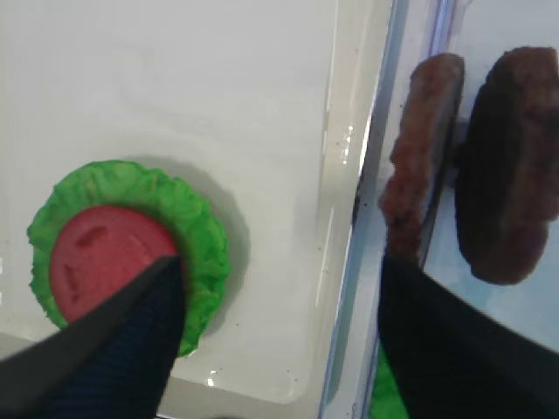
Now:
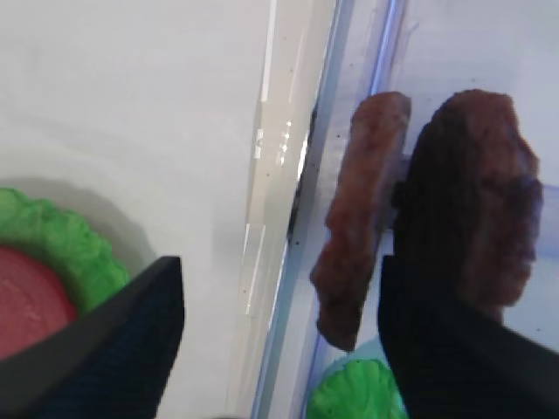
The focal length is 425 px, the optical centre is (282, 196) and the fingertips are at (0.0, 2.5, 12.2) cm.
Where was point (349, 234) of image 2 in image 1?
[410, 165]
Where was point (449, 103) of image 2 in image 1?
[499, 61]
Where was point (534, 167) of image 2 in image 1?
out of view
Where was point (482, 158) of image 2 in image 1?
[525, 97]
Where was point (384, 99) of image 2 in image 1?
[439, 58]
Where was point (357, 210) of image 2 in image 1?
[416, 145]
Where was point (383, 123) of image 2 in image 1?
[437, 74]
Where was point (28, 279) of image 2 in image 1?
[147, 233]
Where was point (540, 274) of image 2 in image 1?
out of view
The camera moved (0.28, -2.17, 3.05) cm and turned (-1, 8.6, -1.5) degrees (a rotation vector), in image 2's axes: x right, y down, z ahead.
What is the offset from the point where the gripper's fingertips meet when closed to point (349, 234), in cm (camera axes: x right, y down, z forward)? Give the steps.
Same point in image 1: (410, 165)
Lens distortion: small
With the camera's turn undone = (410, 165) rotated by (1, -8.6, 1.5) degrees = (344, 161)
Disparity in y = 161 - 234 = -73 px
Pixels from centre = 161 - 196 = -35 px
Depth = (focal length * move down - pixels from centre * move ahead) / disparity = (425 * (-2.17) - (-35) * 3.05) / (-73) = (-922.25 - (-106.75)) / (-73) = -815.5 / (-73) = 11.2 cm
Right of the camera = (x - centre x) * depth / focal length = (349 - 282) * 11.2 / 425 = 1.8 cm
Down from the camera = (y - centre y) * depth / focal length = (234 - 196) * 11.2 / 425 = 1.0 cm
From the fingertips = (right, down, depth) - fingertips = (1.8, 1.0, 11.2) - (0.0, 2.5, 12.2) = (1.8, -1.5, -1.0) cm
Would closing now pinch that exact spot? no
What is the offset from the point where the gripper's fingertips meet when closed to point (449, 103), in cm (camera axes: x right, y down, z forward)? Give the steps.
Same point in image 1: (499, 61)
Lens distortion: small
With the camera's turn undone = (499, 61) rotated by (1, -8.6, 1.5) degrees = (428, 66)
Disparity in y = 66 - 103 = -37 px
Pixels from centre = 66 - 196 = -130 px
Depth = (focal length * move down - pixels from centre * move ahead) / disparity = (425 * (-2.17) - (-130) * 3.05) / (-37) = (-922.25 - (-396.5)) / (-37) = -525.75 / (-37) = 14.2 cm
Right of the camera = (x - centre x) * depth / focal length = (449 - 282) * 14.2 / 425 = 5.6 cm
Down from the camera = (y - centre y) * depth / focal length = (103 - 196) * 14.2 / 425 = -3.1 cm
From the fingertips = (right, down, depth) - fingertips = (5.6, -3.1, 14.2) - (0.0, 2.5, 12.2) = (5.6, -5.6, 2.0) cm
Would closing now pinch that exact spot? no
